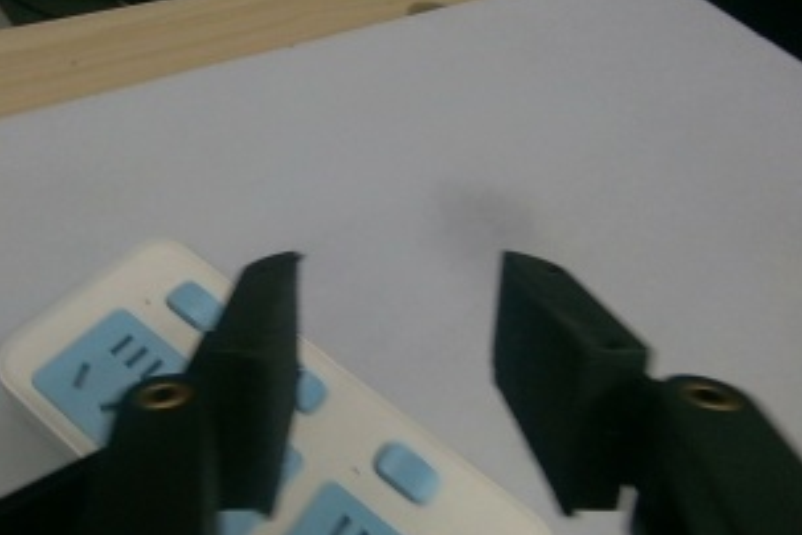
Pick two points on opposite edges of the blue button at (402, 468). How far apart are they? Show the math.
Actual size ≈ 2.0 cm
Opposite edges: (380, 450), (434, 493)
Size in pixels = sqrt((434 - 380)^2 + (493 - 450)^2) = 69 px
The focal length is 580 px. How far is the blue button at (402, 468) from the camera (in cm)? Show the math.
Depth = focal length * actual size / size in pixels = 580 * 2.0 / 69 = 16.8 cm
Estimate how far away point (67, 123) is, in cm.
26.3
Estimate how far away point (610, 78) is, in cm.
39.1
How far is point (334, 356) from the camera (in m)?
0.220
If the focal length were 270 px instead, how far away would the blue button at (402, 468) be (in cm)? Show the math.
Depth = focal length * actual size / size in pixels = 270 * 2.0 / 69 = 7.8 cm
